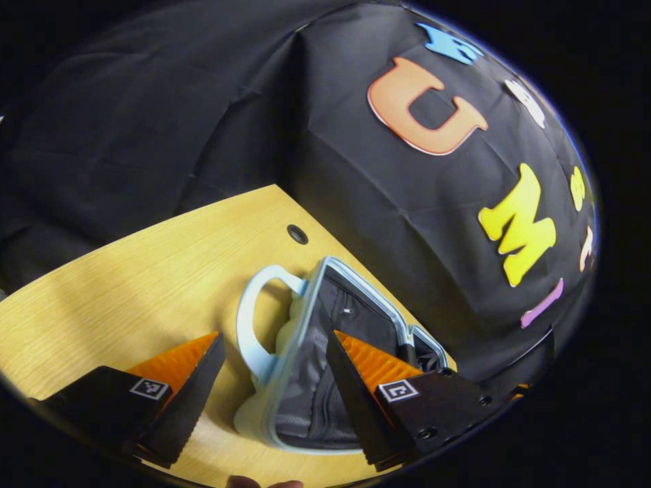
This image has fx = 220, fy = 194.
Tell me how far it is between the suitcase seen at (312,379) and pixel (279,126). A rough figure will do.
~52 centimetres

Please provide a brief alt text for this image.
Gripper over an open pale blue case

Is pixel (429,309) nearer the camera than the suitcase seen at (312,379), or is it the reverse?
the suitcase seen at (312,379)

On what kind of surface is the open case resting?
A light wood-grain tabletop

Using depth, how far is pixel (230,355) from pixel (237,146)? A rough figure will do.
~47 centimetres

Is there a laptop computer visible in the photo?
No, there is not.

Pixel (255,205) — depth? A rough figure will do.
~36 centimetres

